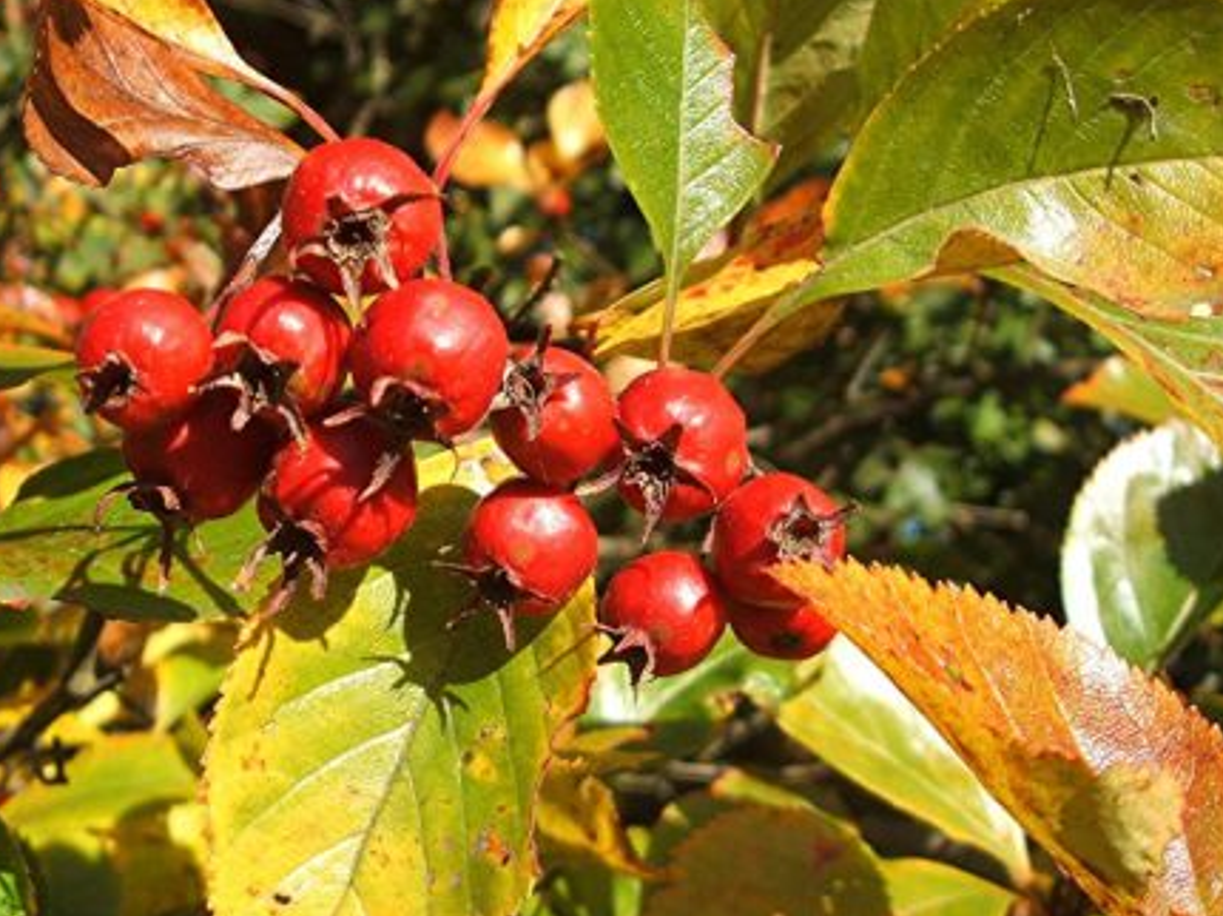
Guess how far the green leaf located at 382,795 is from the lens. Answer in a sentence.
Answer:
From the viewpoint of this photo, the green leaf located at 382,795 is 25.0 centimeters away.
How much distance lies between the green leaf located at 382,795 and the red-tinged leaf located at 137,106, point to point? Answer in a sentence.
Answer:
The green leaf located at 382,795 and the red-tinged leaf located at 137,106 sit about 7.2 centimeters from each other.
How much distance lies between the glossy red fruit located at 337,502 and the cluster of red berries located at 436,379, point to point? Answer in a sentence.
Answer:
The actual distance between the glossy red fruit located at 337,502 and the cluster of red berries located at 436,379 is close to 1.5 centimeters.
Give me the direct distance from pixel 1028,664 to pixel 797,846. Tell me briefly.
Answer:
distance from pixel 1028,664 to pixel 797,846 is roughly 10.4 centimeters
